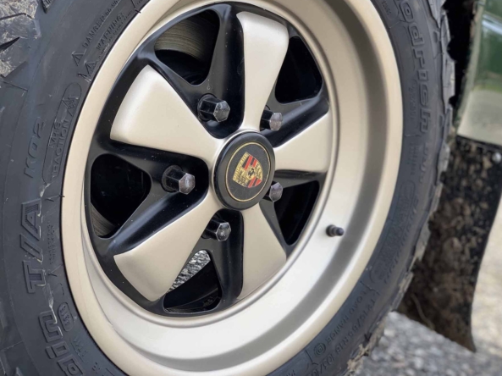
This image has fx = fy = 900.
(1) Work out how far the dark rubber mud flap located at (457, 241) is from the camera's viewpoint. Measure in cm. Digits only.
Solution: 118.6
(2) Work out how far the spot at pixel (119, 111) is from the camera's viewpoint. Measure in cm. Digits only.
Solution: 77.5
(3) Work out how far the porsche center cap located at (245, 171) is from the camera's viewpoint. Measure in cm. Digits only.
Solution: 85.5
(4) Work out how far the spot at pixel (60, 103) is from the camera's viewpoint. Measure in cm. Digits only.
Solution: 69.7
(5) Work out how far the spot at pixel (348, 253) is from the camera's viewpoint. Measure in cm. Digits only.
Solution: 98.2
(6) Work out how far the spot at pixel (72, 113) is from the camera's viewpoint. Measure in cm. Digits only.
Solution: 70.5
